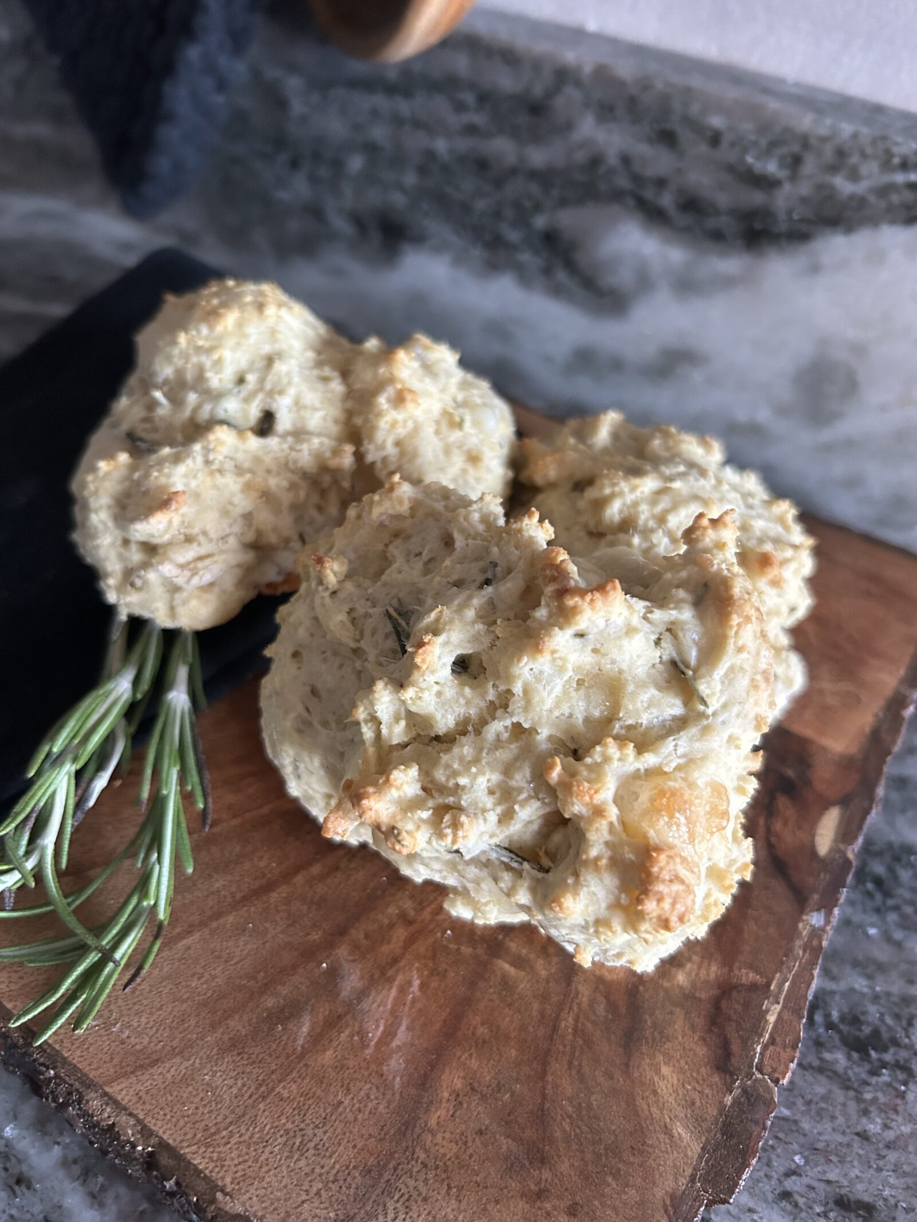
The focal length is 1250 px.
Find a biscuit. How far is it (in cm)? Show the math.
Pixel: (526, 716)
Endpoints: (291, 599), (749, 841)
Size in the image = sqrt((749 - 291)^2 + (841 - 599)^2) = 518 px
Real size: about 7.8 cm
Distance from the camera = focal length * real size / size in the image = 1250 * 7.8 / 518 = 18.8 cm
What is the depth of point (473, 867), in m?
0.19
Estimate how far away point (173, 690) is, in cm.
23.2
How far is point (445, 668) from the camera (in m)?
0.19
